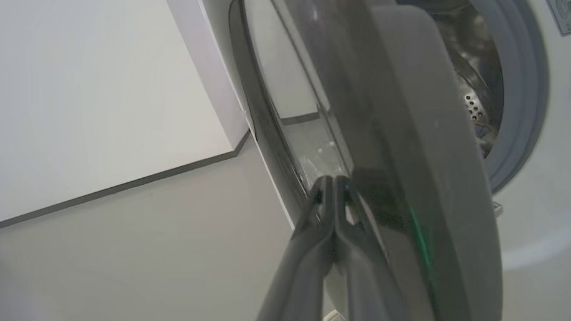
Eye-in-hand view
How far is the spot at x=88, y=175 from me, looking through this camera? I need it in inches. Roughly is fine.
68 in.

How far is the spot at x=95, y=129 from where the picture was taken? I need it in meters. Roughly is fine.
Looks like 1.65 m.

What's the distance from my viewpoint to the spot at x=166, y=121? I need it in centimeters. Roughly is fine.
Its depth is about 165 cm.

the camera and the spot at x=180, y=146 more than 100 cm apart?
Yep.

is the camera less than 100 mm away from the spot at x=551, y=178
Nope.

